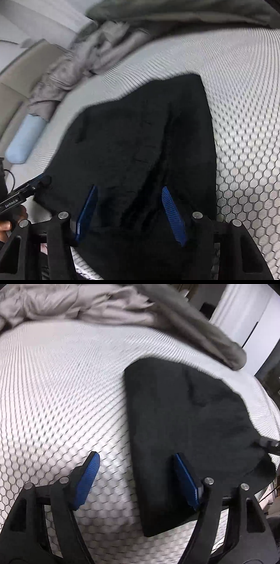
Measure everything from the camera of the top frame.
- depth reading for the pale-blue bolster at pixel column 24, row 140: 678 millimetres
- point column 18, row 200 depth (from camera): 190 millimetres
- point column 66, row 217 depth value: 67 millimetres
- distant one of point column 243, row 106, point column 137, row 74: point column 137, row 74
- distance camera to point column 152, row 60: 385 millimetres
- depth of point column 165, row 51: 377 millimetres
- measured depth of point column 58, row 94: 811 millimetres
